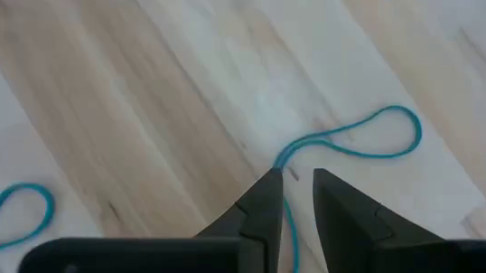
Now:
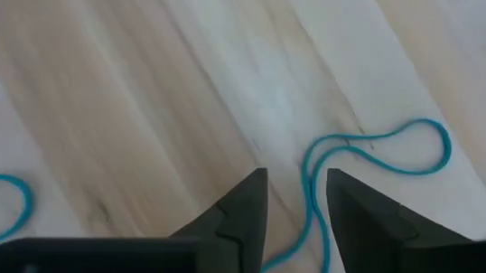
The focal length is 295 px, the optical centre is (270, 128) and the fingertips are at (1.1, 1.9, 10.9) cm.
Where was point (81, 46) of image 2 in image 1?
[86, 68]
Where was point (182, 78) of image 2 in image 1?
[174, 89]
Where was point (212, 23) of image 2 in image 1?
[197, 38]
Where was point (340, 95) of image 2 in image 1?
[318, 95]
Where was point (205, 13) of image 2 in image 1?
[190, 30]
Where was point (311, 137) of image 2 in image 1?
[293, 134]
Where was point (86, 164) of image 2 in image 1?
[96, 171]
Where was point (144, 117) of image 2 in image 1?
[143, 128]
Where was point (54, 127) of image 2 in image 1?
[68, 141]
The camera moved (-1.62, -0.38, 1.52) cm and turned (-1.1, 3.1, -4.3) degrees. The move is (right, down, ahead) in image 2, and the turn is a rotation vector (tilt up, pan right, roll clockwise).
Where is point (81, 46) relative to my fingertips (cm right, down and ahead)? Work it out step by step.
Same point in image 1: (86, 68)
Lens distortion: small
Without the rotation = (86, 68) rotated by (1.1, -3.1, 4.3) degrees = (68, 45)
Disparity in x = 68 - 81 = -13 px
Pixels from centre = 68 - 270 = -202 px
Depth = (focal length * move right - pixels from centre * move ahead) / disparity = (295 * (-1.62) - (-202) * 1.52) / (-13) = (-477.9 - (-307.04)) / (-13) = -170.86 / (-13) = 13.1 cm
Right of the camera = (x - centre x) * depth / focal length = (81 - 270) * 13.1 / 295 = -8.4 cm
Down from the camera = (y - centre y) * depth / focal length = (46 - 128) * 13.1 / 295 = -3.6 cm
Offset = (right, down, depth) - fingertips = (-8.4, -3.6, 13.1) - (1.1, 1.9, 10.9) = (-9.5, -5.5, 2.2) cm
If I closed now, would that point be between the fingertips? no
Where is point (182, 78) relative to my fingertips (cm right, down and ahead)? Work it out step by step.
Same point in image 1: (174, 89)
Lens distortion: small
Without the rotation = (174, 89) rotated by (1.1, -3.1, 4.3) degrees = (159, 75)
Disparity in x = 159 - 182 = -23 px
Pixels from centre = 159 - 270 = -111 px
Depth = (focal length * move right - pixels from centre * move ahead) / disparity = (295 * (-1.62) - (-111) * 1.52) / (-23) = (-477.9 - (-168.72)) / (-23) = -309.18 / (-23) = 13.4 cm
Right of the camera = (x - centre x) * depth / focal length = (182 - 270) * 13.4 / 295 = -4.0 cm
Down from the camera = (y - centre y) * depth / focal length = (78 - 128) * 13.4 / 295 = -2.3 cm
Offset = (right, down, depth) - fingertips = (-4.0, -2.3, 13.4) - (1.1, 1.9, 10.9) = (-5.1, -4.2, 2.5) cm
If I closed now, would that point be between the fingertips? no
